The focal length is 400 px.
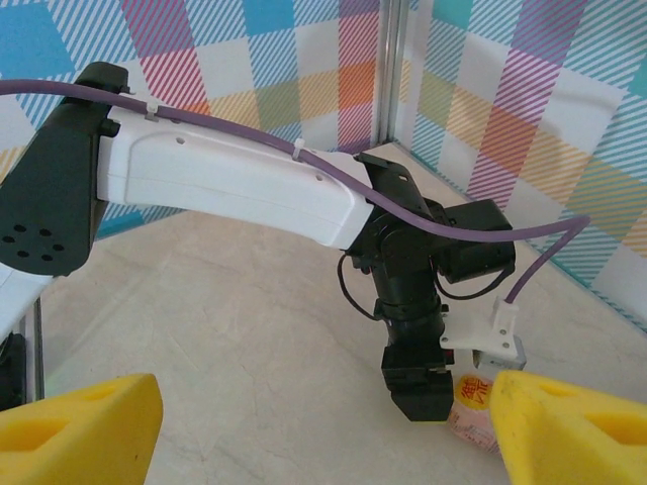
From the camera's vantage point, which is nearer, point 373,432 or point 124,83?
point 124,83

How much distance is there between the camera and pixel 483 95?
64.4cm

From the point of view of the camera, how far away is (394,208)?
0.280 meters

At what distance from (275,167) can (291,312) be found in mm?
330

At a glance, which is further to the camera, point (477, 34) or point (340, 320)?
point (477, 34)

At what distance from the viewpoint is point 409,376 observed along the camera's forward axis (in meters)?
0.374

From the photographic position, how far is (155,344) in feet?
1.732

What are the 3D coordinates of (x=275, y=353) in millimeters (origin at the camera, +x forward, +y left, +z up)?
(514, 56, -141)

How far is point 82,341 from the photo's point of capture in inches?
21.07

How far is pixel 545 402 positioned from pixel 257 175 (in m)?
0.217

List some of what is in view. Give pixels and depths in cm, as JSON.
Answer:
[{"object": "table", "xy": [233, 323], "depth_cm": 54.8}]

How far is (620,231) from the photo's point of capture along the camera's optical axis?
1.719ft

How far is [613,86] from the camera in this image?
472mm

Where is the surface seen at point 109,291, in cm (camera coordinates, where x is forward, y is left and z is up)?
(59.5, 31.5, -7.2)

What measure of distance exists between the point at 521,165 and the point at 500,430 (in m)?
0.628

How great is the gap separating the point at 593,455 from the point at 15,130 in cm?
73.3

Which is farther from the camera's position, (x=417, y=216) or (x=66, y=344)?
(x=66, y=344)

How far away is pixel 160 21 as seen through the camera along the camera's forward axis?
0.576 meters
